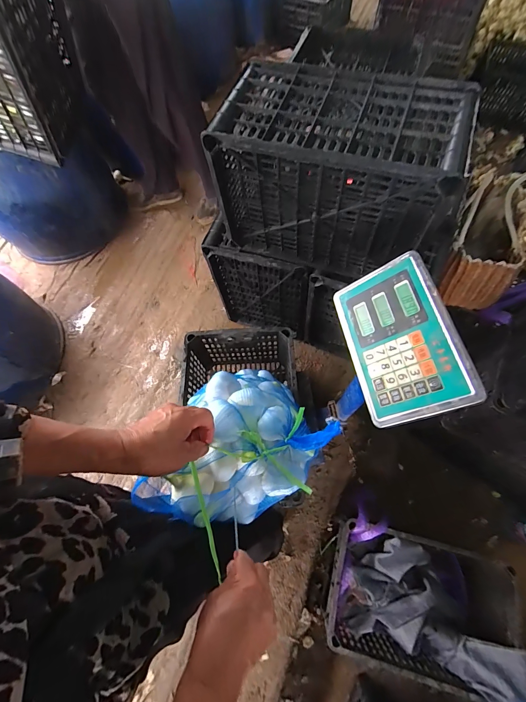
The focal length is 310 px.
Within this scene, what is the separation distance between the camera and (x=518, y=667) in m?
0.704

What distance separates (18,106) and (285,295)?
2.839ft

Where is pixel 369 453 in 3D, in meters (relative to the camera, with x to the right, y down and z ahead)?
(0.377, 0.362, 1.075)

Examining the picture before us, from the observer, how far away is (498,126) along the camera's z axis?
1814mm

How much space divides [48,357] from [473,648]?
159.5 cm

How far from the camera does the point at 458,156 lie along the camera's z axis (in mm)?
466

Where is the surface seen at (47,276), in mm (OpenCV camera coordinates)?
(-969, -335, 1375)

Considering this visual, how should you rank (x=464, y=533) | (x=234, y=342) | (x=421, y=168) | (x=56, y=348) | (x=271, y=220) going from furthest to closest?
(x=56, y=348)
(x=464, y=533)
(x=234, y=342)
(x=271, y=220)
(x=421, y=168)

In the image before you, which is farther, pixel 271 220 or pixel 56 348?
pixel 56 348

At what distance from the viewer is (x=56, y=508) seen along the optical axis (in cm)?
28.0

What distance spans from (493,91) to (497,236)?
5.409ft

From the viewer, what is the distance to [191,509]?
1.303 ft

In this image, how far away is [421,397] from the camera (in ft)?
1.388

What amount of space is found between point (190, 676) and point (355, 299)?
1.622 ft

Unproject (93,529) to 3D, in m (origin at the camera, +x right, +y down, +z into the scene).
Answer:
(-0.164, 0.172, 0.294)

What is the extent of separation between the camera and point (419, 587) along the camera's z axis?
86.9 cm

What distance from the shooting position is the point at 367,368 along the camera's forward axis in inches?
19.06

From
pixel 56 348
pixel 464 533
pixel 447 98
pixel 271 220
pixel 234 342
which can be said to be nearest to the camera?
pixel 447 98

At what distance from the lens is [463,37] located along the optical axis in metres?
1.486

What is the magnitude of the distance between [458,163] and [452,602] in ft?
3.590

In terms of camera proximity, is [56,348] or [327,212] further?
[56,348]

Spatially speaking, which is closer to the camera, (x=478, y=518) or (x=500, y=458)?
(x=500, y=458)

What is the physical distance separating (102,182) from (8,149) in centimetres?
62.0
